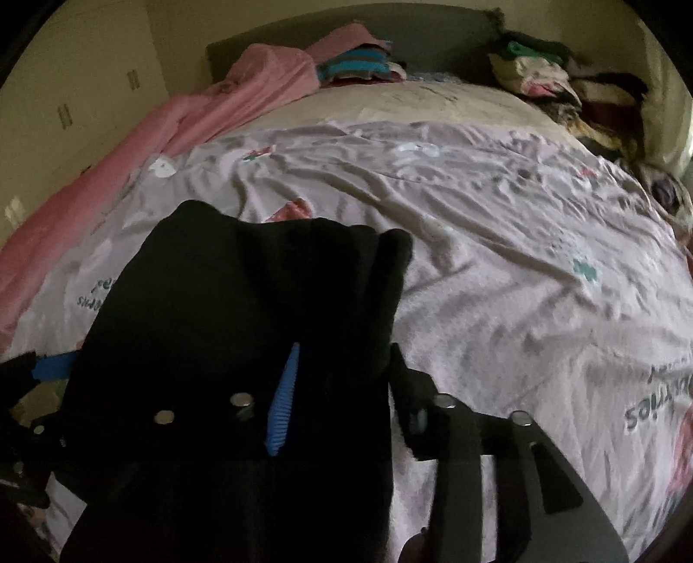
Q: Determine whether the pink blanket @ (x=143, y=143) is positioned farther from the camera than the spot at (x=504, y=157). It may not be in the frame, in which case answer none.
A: Yep
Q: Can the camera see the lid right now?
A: Nope
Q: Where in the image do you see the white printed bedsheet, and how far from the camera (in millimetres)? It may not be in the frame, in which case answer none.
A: (x=498, y=243), 197 mm
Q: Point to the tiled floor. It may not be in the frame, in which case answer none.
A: none
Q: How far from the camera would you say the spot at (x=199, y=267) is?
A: 156 mm
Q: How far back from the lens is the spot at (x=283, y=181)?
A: 312 mm
